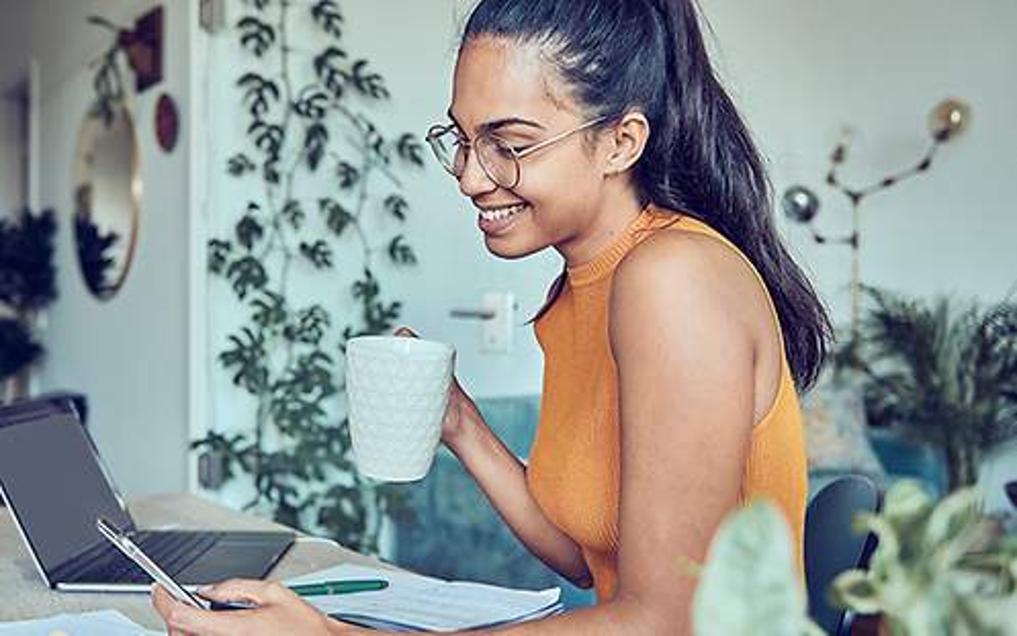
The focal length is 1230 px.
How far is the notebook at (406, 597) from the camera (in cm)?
116.9
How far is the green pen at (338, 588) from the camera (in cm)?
122.9
